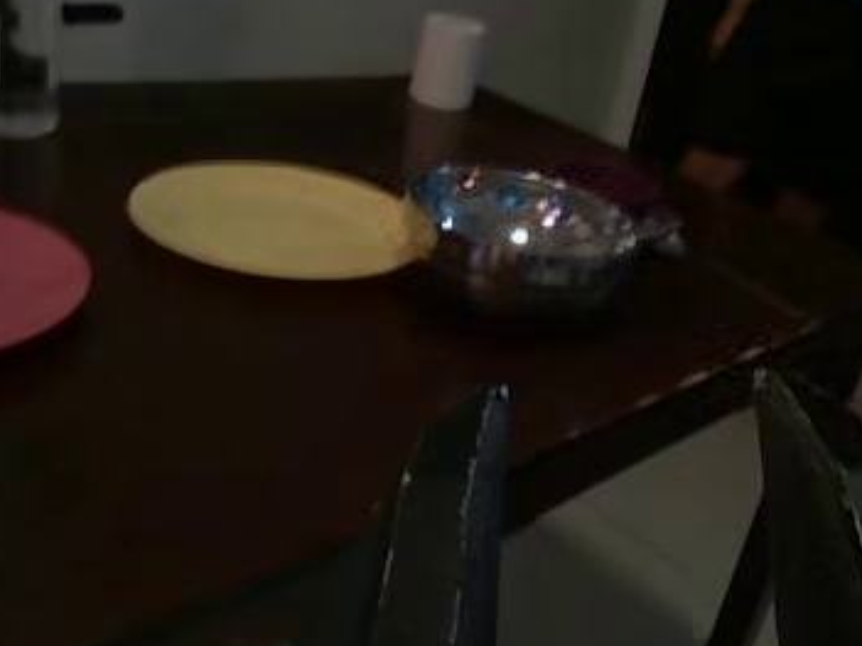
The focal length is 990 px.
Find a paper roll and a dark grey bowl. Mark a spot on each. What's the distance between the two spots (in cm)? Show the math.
Paper roll: pixel (450, 38), depth: about 110.0 cm
Dark grey bowl: pixel (566, 266), depth: about 60.8 cm
Gap across the image: about 28.6 cm
Depth gap = 110.0 - 60.8 = 49.2 cm
Distance = sqrt(gap across the image^2 + depth gap^2) = sqrt(28.6^2 + 49.2^2) = 56.9 cm
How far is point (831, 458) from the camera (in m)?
0.086
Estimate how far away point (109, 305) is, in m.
0.559
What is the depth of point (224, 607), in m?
0.383
